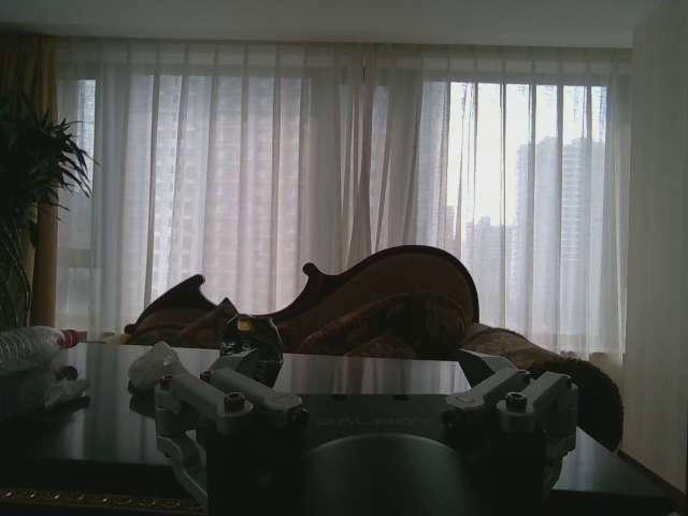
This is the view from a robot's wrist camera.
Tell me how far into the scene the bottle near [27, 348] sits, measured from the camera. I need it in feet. 2.0
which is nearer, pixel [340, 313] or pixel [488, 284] pixel [340, 313]
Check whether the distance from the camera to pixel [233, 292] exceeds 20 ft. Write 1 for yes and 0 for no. 0
